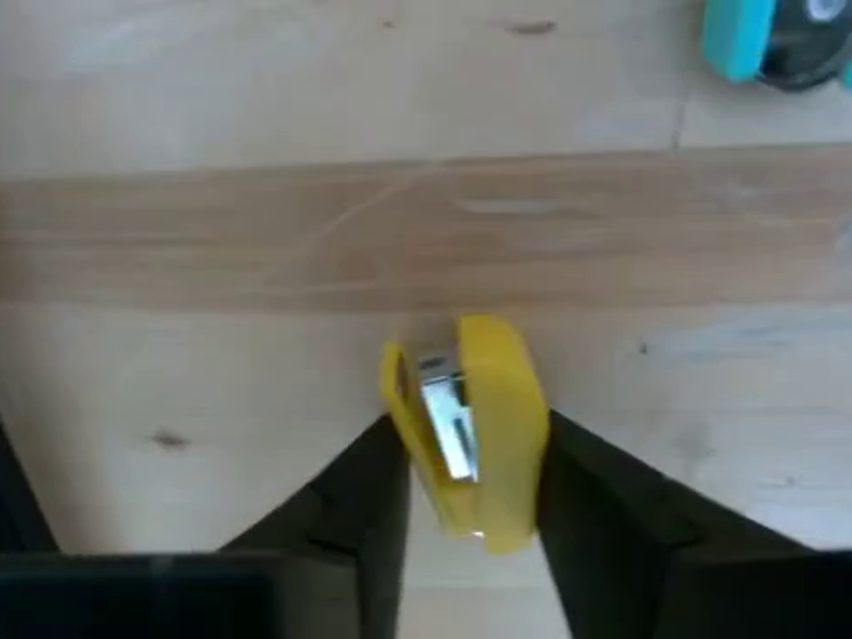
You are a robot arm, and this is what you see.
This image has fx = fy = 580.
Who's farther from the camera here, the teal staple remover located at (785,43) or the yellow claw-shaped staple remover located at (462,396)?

the yellow claw-shaped staple remover

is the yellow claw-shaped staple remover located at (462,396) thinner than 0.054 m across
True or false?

true

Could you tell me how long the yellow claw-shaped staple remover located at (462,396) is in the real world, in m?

0.034 m

